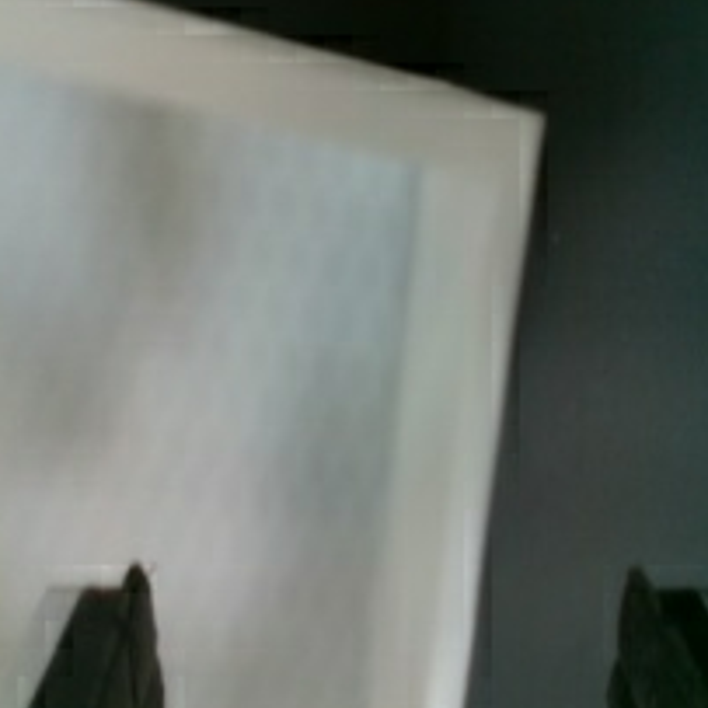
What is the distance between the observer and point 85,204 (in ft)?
0.35

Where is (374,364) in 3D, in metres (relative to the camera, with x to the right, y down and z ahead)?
(0.004, 0.001, 0.116)

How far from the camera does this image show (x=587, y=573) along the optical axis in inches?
5.03

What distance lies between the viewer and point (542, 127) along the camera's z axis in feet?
0.36

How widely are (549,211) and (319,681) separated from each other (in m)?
0.08

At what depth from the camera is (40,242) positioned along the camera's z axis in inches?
4.17

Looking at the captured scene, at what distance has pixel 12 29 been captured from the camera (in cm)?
10.0

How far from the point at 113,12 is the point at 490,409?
0.09 m

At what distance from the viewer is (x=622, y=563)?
128 mm

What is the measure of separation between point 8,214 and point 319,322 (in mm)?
60

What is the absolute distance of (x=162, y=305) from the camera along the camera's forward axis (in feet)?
0.36

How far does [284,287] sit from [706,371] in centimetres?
9.4

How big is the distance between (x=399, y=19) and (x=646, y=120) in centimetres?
5.3

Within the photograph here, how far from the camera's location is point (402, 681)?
129 mm

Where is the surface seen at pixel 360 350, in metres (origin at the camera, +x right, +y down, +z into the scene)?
(0.001, 0.000, 0.115)

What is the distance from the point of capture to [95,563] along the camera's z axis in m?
0.12

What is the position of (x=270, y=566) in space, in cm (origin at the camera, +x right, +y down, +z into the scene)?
(-1.8, 2.6, 12.2)

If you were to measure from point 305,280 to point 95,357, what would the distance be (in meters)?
0.04
